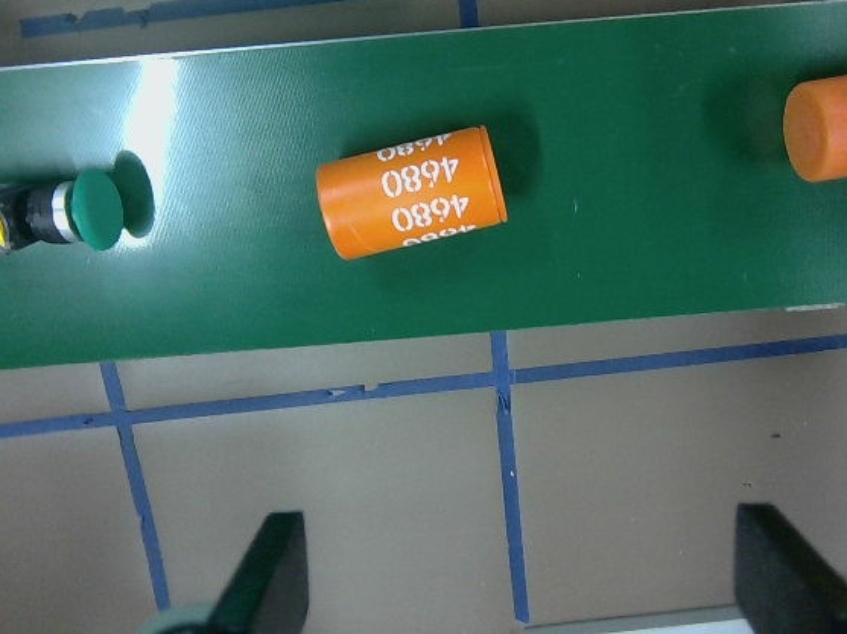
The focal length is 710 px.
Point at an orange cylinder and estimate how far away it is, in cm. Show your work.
Location: (408, 193)
Edge pixels: (322, 215), (496, 172)
Size in pixels = √((496 - 322)² + (215 - 172)²) = 179 px
True size ≈ 8.0 cm
Distance from the camera = focal length × true size / size in pixels = 710 × 8.0 / 179 = 31.7 cm
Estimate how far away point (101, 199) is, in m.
0.333
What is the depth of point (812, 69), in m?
0.340
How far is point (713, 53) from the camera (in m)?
0.336
